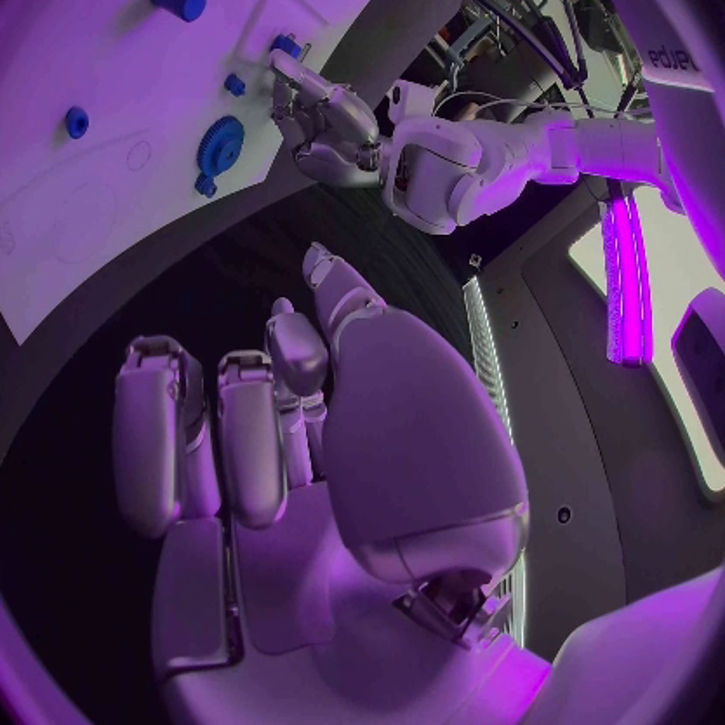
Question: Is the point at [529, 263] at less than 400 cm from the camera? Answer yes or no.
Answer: yes

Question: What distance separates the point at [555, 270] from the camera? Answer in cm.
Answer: roughly 179 cm

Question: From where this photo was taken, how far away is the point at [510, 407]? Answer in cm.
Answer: roughly 161 cm

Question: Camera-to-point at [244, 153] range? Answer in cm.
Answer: roughly 24 cm

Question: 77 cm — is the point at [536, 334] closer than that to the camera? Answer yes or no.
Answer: no

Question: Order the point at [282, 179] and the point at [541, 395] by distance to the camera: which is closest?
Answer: the point at [282, 179]

